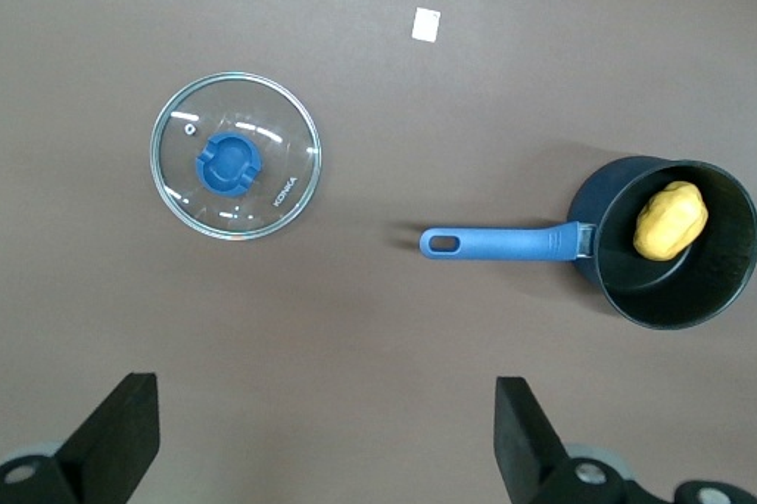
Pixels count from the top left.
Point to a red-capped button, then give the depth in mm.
No red-capped button in view
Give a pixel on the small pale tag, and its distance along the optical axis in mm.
x=427, y=24, 578 mm
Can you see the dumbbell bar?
No
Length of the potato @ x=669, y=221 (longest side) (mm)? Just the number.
86
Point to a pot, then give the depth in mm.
x=678, y=299, 600 mm
